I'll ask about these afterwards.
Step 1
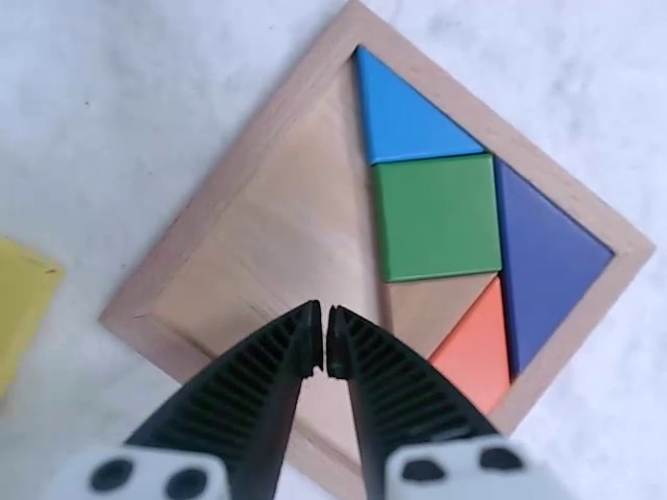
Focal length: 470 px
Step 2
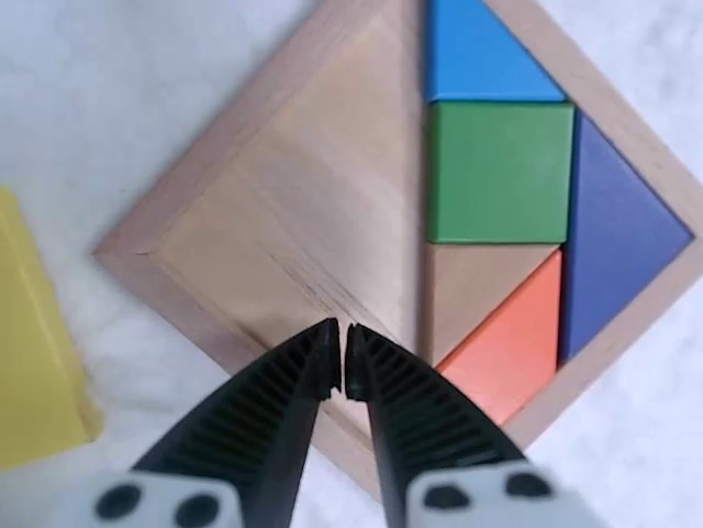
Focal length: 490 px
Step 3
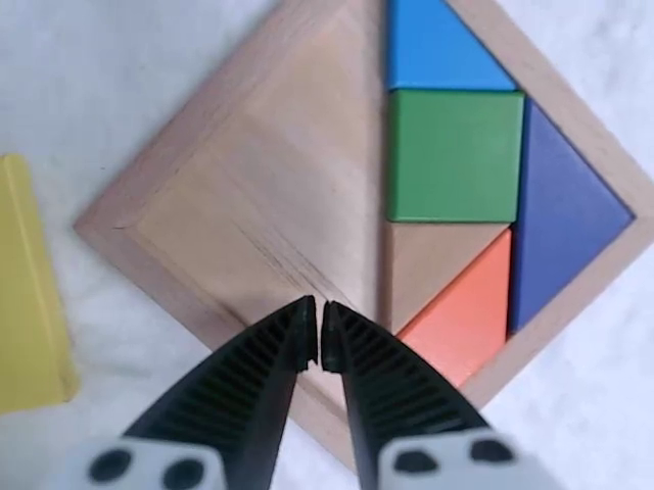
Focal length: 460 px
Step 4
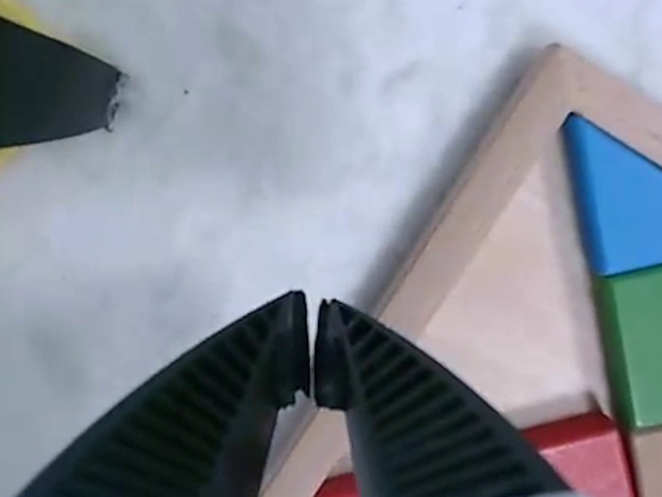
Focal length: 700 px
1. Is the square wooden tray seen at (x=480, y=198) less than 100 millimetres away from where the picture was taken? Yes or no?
No.
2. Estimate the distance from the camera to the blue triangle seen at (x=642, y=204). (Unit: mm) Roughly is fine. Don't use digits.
One hundred forty-two millimetres.
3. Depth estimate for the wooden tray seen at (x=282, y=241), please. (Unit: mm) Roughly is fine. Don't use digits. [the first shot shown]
One hundred forty-four millimetres.
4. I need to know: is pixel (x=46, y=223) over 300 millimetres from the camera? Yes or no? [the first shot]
No.
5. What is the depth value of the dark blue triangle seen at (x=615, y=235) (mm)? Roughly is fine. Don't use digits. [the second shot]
One hundred thirty millimetres.
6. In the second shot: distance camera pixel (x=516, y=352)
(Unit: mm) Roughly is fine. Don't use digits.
One hundred thirty-two millimetres.
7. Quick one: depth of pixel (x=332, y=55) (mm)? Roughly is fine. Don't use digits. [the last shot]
One hundred forty-five millimetres.
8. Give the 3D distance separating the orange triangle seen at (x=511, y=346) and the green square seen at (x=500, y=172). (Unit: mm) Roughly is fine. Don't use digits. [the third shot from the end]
Forty-six millimetres.
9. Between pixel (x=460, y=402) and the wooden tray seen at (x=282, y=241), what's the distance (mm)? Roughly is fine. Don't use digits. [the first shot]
Seventy-six millimetres.
